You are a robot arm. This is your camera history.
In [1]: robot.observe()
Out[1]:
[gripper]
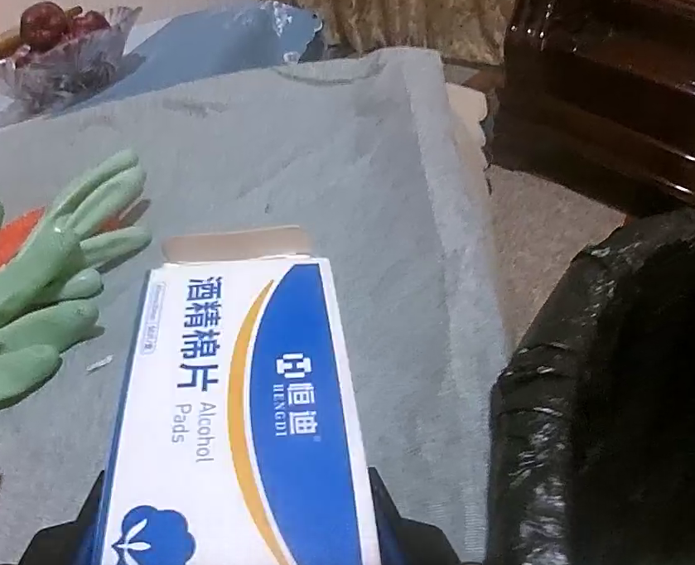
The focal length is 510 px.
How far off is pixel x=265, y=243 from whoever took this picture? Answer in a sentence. Pixel x=265, y=243 sits 15.8 cm from the camera.
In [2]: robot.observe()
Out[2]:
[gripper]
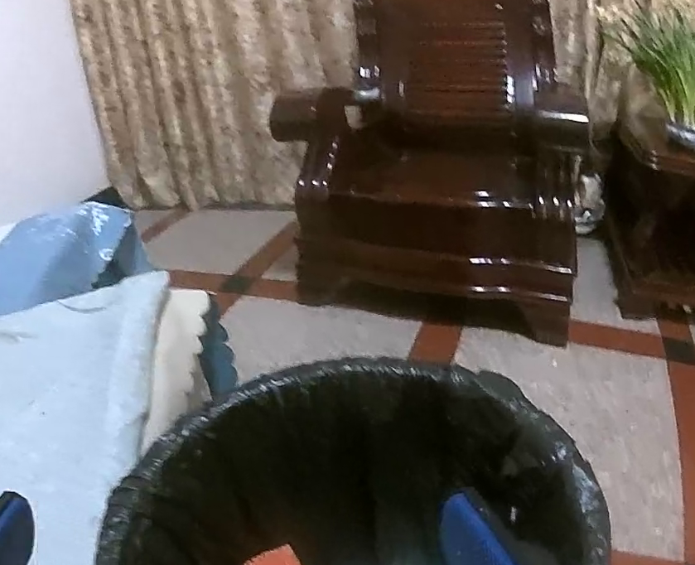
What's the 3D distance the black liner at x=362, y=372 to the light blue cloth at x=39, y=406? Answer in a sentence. The straight-line distance between the black liner at x=362, y=372 and the light blue cloth at x=39, y=406 is 33.9 cm.
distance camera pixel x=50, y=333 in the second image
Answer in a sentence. The camera depth at pixel x=50, y=333 in the second image is 56.3 cm.
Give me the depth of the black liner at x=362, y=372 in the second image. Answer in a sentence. The black liner at x=362, y=372 in the second image is at a depth of 42.6 cm.
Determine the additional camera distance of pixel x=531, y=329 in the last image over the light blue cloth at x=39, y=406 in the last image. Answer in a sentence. Depth-wise, pixel x=531, y=329 in the last image exceeds the light blue cloth at x=39, y=406 in the last image by 86.9 cm.
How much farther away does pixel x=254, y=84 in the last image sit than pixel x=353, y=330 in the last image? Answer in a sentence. The depth of pixel x=254, y=84 in the last image exceeds that of pixel x=353, y=330 in the last image by 74.7 cm.
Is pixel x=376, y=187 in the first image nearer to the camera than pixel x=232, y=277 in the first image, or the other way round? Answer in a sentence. Between pixel x=232, y=277 in the first image and pixel x=376, y=187 in the first image, the one more in the foreground is pixel x=232, y=277 in the first image.
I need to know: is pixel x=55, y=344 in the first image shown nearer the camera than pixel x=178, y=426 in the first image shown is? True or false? False.
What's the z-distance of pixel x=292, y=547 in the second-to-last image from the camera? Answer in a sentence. Pixel x=292, y=547 in the second-to-last image appears at a camera distance of 8.3 cm.
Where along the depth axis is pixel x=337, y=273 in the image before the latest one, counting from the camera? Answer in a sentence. Relative to the camera, pixel x=337, y=273 in the image before the latest one sits at a depth of 25.3 cm.
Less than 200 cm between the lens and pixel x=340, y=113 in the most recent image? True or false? True.
